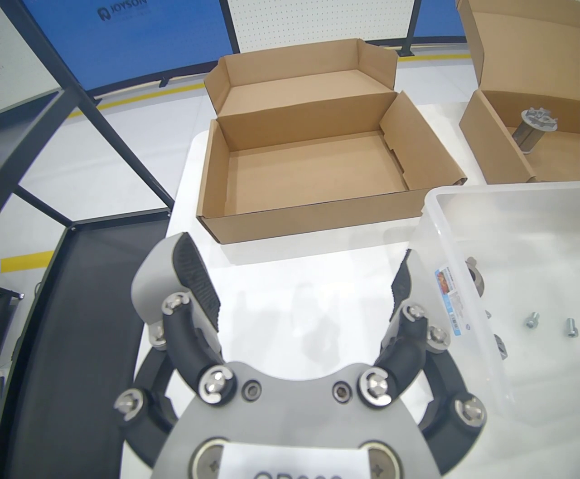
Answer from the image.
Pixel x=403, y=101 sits thirty-three centimetres from the camera.
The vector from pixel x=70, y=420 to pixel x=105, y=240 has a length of forty centimetres.
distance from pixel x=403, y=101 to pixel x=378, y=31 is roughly one hundred eleven centimetres
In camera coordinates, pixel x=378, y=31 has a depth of one hundred one centimetres.
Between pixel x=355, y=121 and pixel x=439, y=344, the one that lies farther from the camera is pixel x=355, y=121.
